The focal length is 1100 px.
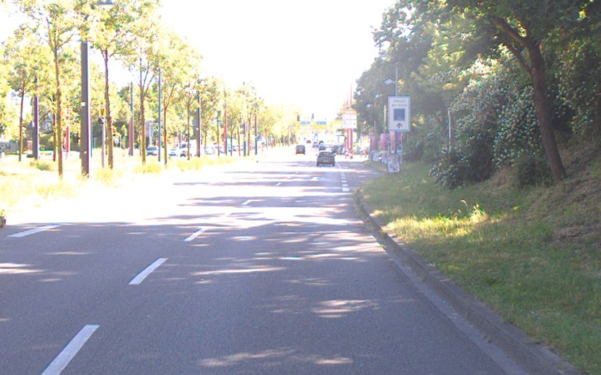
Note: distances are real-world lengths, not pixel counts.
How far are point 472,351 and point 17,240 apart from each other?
11407mm

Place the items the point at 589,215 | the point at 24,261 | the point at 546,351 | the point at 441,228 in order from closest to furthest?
the point at 546,351 → the point at 24,261 → the point at 589,215 → the point at 441,228

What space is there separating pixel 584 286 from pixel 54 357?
16.9 feet

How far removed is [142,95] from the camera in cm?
5310

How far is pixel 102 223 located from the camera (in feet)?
73.9

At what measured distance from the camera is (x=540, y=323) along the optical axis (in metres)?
8.59

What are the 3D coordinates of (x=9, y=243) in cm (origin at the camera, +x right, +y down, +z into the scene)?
(-466, 85, 1746)

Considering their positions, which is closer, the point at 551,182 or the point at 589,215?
the point at 589,215

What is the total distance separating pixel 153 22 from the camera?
42.4m

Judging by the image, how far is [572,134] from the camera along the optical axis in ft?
95.6

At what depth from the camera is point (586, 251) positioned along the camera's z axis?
1397 centimetres

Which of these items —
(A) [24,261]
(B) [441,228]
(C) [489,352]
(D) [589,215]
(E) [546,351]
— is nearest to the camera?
(E) [546,351]

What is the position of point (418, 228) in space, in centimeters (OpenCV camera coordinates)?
(195, 65, 1835)

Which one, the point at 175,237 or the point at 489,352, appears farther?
the point at 175,237

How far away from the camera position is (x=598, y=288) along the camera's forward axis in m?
10.2

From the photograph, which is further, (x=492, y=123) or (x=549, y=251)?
(x=492, y=123)

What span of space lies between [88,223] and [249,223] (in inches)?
131

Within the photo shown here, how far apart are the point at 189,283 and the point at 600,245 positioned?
5.16 meters

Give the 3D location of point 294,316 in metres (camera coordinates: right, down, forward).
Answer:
(-0.06, 1.14, 10.23)

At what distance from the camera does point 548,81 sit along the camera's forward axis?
80.2ft

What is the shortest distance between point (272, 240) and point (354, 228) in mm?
3059

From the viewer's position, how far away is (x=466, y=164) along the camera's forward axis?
3295 cm

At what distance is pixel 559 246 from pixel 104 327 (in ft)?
24.0
